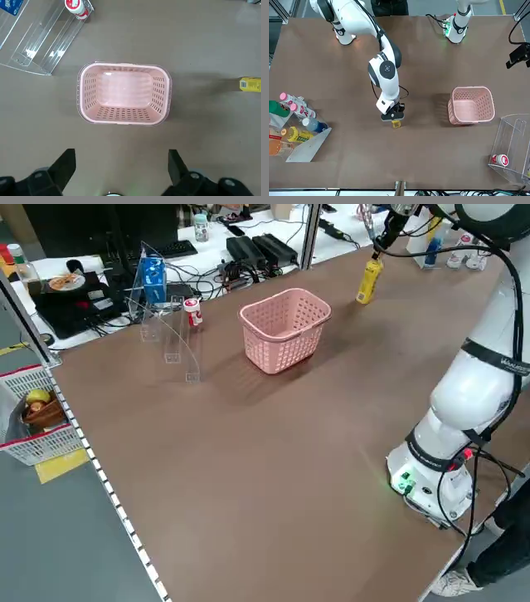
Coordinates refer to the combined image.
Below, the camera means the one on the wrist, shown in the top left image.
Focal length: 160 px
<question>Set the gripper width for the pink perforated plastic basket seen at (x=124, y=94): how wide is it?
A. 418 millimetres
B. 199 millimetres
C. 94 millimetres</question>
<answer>B</answer>
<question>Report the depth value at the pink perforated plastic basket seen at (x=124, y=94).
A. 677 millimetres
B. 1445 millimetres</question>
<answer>A</answer>
